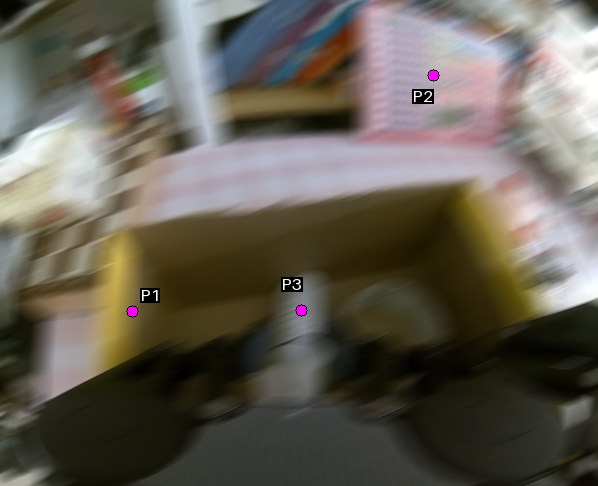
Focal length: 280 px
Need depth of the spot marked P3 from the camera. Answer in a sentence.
The depth is 19.0 cm.
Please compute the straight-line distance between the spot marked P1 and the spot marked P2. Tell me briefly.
Approximately 46.9 cm.
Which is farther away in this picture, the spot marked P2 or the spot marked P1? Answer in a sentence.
That's the spot marked P2.
